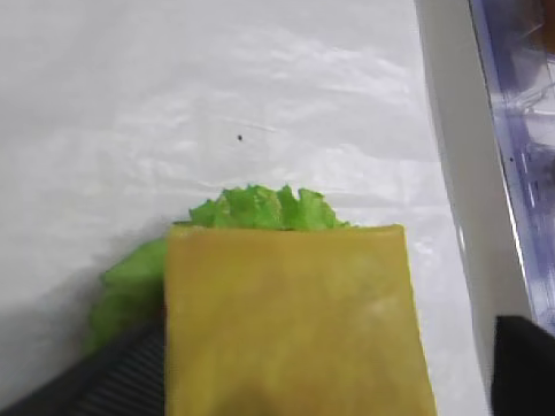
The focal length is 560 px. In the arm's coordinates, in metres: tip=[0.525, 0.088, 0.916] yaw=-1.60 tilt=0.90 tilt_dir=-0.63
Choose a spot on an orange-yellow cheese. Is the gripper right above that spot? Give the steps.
Orange-yellow cheese: at (292, 368)
Spot straight below the gripper: (254, 370)
Error right in the picture ≈ 0.011 m
Error up in the picture ≈ 0.000 m
Picture right, in the arm's axes = (cos(yaw), sin(yaw)) = (cos(-1.60), sin(-1.60)) = (-0.029, -1.000)
Picture up, in the arm's axes = (-sin(yaw), cos(yaw)) = (1.000, -0.029)
Move = error right × picture right + error up × picture up = 0.011 × (-0.029, -1.000) + 0.000 × (1.000, -0.029) = (0.000, -0.011) m
New position = tip + move = (0.525, 0.088) + (0.000, -0.011) = (0.525, 0.077) m
Distance to move = √(0.000² + (-0.011)²) = 0.011 m
Lined up (within 0.02 m)? 0.011 < 0.02, so yes
